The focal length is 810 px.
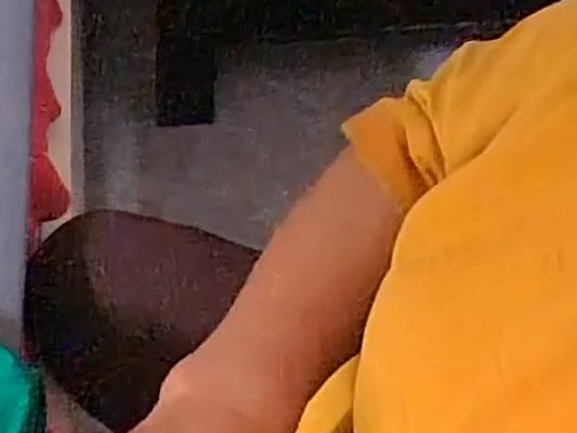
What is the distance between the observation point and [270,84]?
1176 mm

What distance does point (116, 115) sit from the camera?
1122 mm

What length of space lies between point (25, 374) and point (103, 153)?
729 mm

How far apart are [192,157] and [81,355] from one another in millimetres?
549

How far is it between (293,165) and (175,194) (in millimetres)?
185

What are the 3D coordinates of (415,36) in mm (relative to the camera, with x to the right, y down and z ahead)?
(180, -261, 1191)

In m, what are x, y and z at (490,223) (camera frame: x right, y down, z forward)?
(0.072, 0.002, 0.304)

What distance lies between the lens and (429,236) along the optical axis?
12.95 inches

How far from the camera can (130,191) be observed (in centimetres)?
118.6

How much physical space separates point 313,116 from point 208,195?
0.196 metres

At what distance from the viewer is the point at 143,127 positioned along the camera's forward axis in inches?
45.13

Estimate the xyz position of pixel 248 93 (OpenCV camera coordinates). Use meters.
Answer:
(-0.059, -0.178, 1.172)

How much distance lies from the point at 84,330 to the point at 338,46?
64.2 centimetres

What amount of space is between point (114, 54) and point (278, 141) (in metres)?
0.284

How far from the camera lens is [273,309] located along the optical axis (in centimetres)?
36.8

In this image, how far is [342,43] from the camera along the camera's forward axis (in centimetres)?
116.4

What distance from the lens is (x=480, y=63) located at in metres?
0.372

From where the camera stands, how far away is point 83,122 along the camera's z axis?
111.0 centimetres
